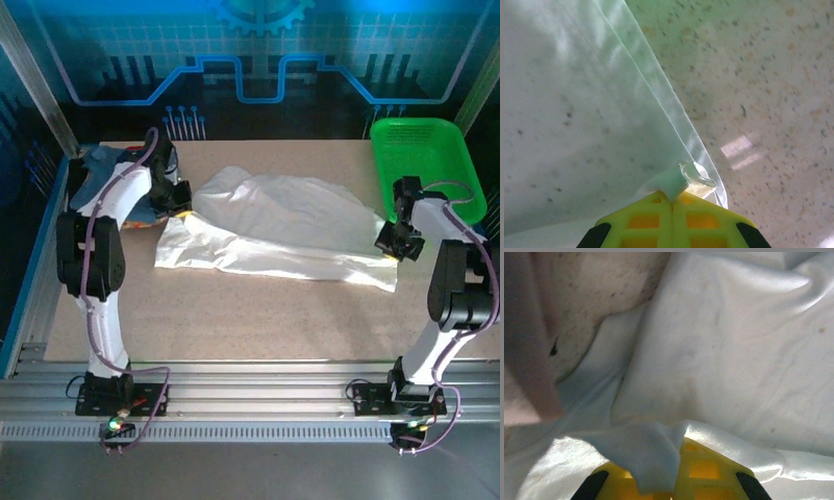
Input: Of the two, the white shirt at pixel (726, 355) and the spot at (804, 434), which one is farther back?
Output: The spot at (804, 434)
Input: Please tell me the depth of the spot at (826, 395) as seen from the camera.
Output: 248 mm
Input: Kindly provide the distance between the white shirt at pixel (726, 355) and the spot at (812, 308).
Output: 106 mm
